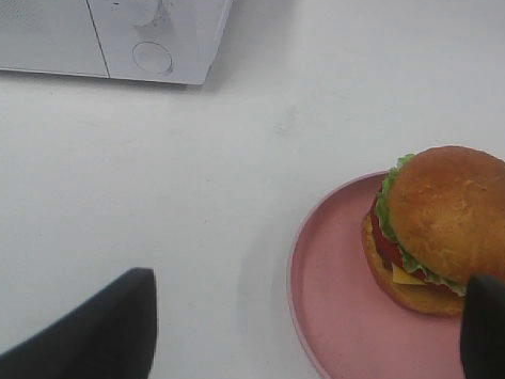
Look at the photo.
If a pan meant to centre the burger @ x=458, y=229 went the right way but far too far, which edge of the view would the burger @ x=458, y=229 drift toward, left or right? Format: JSON
=> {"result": "left"}
Which half of the picture would contain the part of the pink plate @ x=349, y=351, left or right, after a flip that keeps the left and right edges where they are? Format: JSON
=> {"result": "right"}
